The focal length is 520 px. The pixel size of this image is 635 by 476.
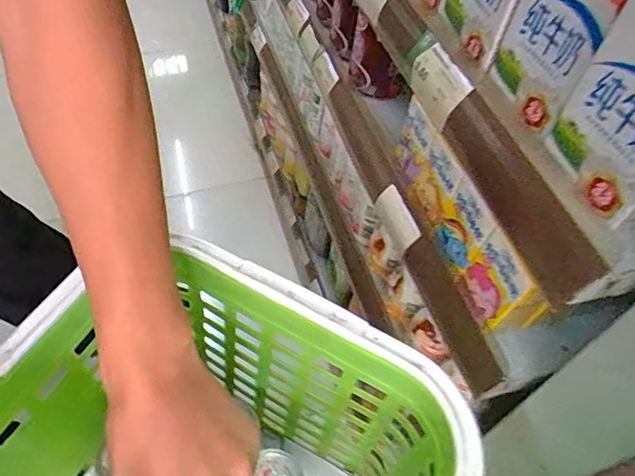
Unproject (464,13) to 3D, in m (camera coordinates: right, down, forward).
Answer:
(0.100, -0.153, 0.352)

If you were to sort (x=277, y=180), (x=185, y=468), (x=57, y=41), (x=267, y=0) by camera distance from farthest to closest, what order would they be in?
(x=277, y=180)
(x=267, y=0)
(x=185, y=468)
(x=57, y=41)

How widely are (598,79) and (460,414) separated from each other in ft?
0.678

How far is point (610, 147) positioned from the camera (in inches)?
10.54

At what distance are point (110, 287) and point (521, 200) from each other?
24.4 centimetres

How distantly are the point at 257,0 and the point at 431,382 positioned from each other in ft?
2.975

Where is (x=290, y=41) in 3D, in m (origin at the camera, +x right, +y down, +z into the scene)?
(-0.046, -0.334, 0.867)

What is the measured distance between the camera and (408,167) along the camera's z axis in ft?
1.580

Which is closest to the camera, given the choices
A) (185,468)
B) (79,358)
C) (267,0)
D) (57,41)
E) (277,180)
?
(57,41)

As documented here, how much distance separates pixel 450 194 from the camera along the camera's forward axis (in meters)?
0.422

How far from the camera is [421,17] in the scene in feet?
1.285

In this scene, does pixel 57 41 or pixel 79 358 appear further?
pixel 79 358

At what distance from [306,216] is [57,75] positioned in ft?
2.566

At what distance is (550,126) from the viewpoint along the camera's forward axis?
0.987ft

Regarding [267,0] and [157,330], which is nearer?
[157,330]

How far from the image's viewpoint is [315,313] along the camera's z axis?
365 millimetres

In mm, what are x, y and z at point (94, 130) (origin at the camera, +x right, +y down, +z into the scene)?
(-119, -58, 271)

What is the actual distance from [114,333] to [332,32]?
46.0 centimetres

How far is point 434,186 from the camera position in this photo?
44.4cm

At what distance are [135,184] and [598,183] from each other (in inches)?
9.81

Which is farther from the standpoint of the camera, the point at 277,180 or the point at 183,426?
the point at 277,180

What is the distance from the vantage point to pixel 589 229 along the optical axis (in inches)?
11.09

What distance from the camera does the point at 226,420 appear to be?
32.0 centimetres
